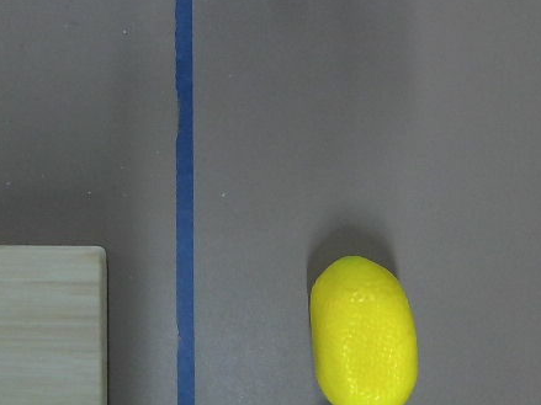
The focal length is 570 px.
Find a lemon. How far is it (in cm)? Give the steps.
Position in the image: (365, 345)
Endpoints: (313, 344), (415, 335)
Apparent size = sqrt((415 - 313)**2 + (344 - 335)**2) = 102 px
Actual size ~ 5.1 cm
Depth = focal length * actual size / apparent size = 570 * 5.1 / 102 = 28.5 cm
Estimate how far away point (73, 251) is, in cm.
31.7
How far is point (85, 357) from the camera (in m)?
0.314
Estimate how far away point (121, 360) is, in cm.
32.8
